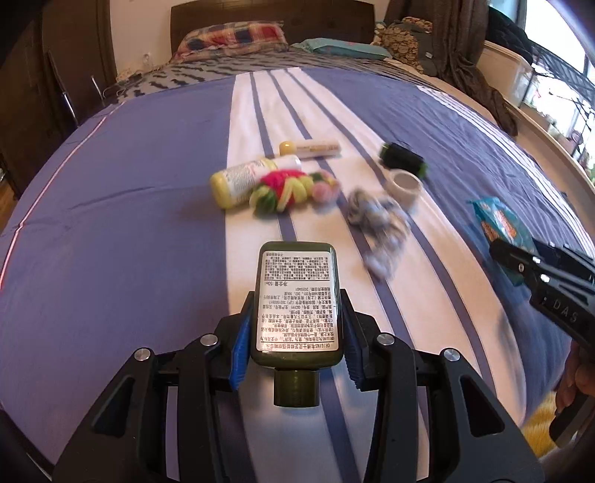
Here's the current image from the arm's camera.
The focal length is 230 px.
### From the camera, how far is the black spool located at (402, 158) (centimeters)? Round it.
21 centimeters

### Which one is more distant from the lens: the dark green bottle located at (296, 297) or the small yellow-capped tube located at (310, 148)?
The small yellow-capped tube

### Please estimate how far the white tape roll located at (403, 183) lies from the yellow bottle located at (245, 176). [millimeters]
136 millimeters

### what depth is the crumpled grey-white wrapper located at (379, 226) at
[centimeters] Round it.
16 centimeters

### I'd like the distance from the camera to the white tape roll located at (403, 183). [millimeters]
186 millimeters

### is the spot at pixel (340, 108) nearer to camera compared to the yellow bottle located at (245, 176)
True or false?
False

